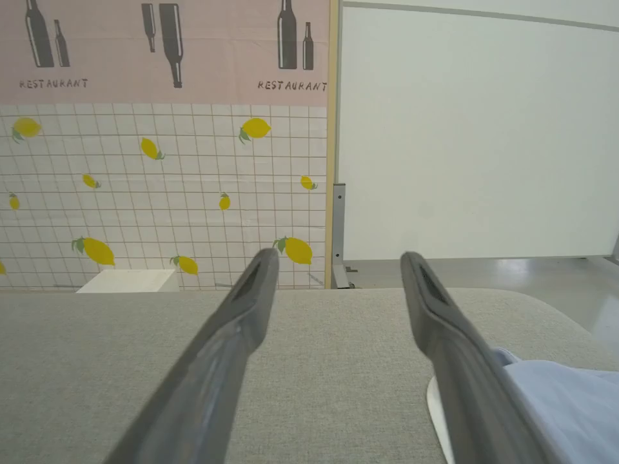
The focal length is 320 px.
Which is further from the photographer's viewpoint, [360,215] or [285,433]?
[360,215]

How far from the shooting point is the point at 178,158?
88.1cm

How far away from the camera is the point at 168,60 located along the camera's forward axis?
798 mm

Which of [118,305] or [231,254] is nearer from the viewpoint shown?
[118,305]

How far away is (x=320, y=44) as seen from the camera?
788 millimetres

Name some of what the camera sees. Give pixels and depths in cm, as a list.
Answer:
- blue garment (600, 405): 22.5 cm
- white rolling panel (496, 142): 101.0 cm

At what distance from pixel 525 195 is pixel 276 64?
93.4 centimetres

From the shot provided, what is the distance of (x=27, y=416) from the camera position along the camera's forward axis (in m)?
0.271

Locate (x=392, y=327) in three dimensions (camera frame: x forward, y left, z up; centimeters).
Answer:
(38.4, -10.2, -11.6)

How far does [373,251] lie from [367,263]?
0.059 metres

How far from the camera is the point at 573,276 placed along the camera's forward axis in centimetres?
117.2

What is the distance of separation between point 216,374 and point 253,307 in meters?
0.021

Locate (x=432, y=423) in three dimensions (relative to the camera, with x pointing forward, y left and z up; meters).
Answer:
(0.259, -0.103, -0.161)

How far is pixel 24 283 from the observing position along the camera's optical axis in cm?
103.1

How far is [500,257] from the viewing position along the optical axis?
1.171 metres

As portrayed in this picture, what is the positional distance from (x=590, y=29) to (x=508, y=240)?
2.338ft

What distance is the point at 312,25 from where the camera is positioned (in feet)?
2.543

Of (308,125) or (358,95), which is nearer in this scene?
(308,125)
